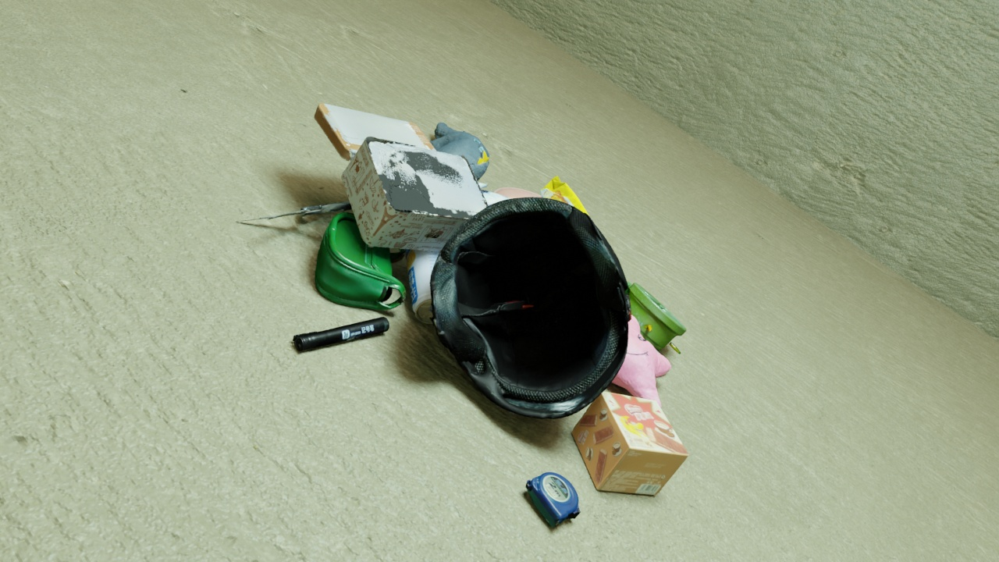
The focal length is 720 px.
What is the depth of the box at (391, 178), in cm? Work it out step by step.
Opposite edges: (318, 106), (484, 207)
Actual span across the view ≈ 27.4 cm
Span in pixels = √((484 − 318)² + (207 − 106)²) = 194 px
Distance from the camera = focal length × actual span / span in pixels = 720 × 27.4 / 194 = 101.7 cm
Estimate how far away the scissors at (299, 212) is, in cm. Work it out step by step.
Opposite edges: (247, 220), (349, 209)
Actual span across the view ≈ 14.1 cm
Span in pixels = √((349 − 247)² + (220 − 209)²) = 103 px
Distance from the camera = focal length × actual span / span in pixels = 720 × 14.1 / 103 = 98.6 cm
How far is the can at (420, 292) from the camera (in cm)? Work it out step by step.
Opposite edges: (426, 252), (420, 321)
Actual span across the view ≈ 9.7 cm
Span in pixels = √((426 − 420)² + (321 − 252)²) = 69 px
Distance from the camera = focal length × actual span / span in pixels = 720 × 9.7 / 69 = 101.2 cm
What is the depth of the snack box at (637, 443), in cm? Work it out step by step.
Opposite edges: (574, 443), (682, 443)
Actual span across the view ≈ 13.3 cm
Span in pixels = 682 − 574 = 108 px
Distance from the camera = focal length × actual span / span in pixels = 720 × 13.3 / 108 = 88.7 cm
